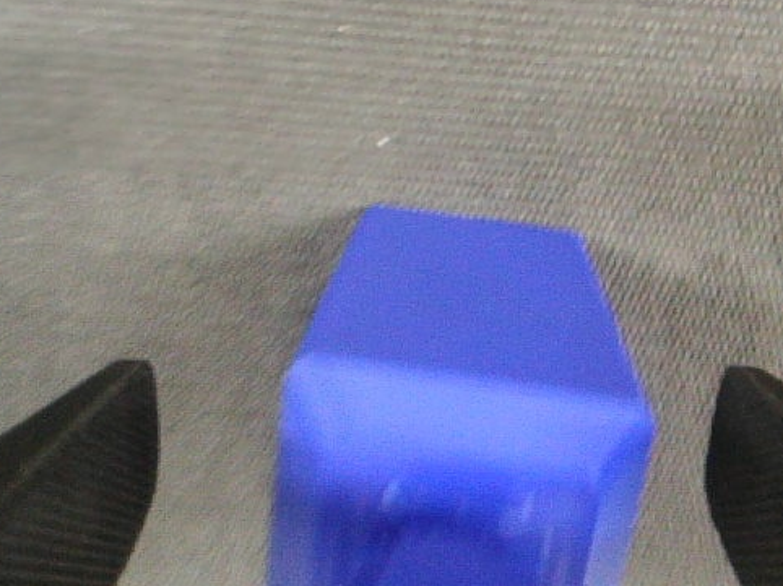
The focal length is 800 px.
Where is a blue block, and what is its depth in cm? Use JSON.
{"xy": [467, 419], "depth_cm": 9.7}
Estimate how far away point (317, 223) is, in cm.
17.7
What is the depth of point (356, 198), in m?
0.176
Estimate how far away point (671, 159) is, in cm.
17.0
